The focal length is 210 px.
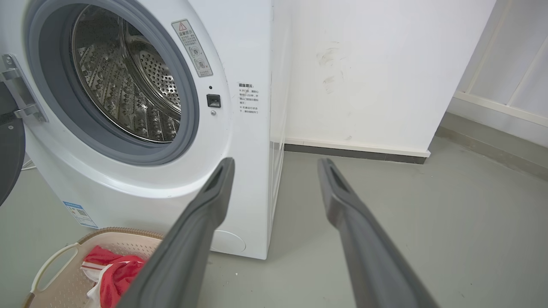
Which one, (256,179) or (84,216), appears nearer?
(256,179)

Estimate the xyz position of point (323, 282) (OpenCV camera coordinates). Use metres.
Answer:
(0.140, 0.355, 0.565)

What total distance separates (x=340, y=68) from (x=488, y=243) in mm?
791

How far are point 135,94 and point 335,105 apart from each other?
2.547 ft

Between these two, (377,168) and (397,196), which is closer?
(397,196)

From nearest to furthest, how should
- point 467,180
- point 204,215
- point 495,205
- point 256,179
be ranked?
point 204,215
point 256,179
point 495,205
point 467,180

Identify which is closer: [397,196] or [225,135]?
[225,135]

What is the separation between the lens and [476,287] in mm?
540

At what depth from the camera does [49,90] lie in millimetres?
401

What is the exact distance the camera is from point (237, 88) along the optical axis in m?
0.318

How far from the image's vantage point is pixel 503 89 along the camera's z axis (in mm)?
1071

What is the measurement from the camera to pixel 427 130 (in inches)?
35.62

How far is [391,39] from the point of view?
752 mm

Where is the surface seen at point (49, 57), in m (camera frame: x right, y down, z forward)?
(-0.426, -0.180, 0.382)

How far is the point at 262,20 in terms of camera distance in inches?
10.40

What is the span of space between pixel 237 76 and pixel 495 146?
142.5cm

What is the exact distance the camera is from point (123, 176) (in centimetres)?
50.2

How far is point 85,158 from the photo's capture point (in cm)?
48.9

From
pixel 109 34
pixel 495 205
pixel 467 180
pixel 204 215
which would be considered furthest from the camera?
pixel 467 180

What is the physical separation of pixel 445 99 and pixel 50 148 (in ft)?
4.202

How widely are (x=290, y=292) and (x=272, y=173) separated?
333 mm

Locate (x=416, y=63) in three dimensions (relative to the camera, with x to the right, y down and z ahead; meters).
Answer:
(0.544, -0.330, 0.780)

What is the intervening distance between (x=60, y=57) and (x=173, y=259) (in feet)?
1.887
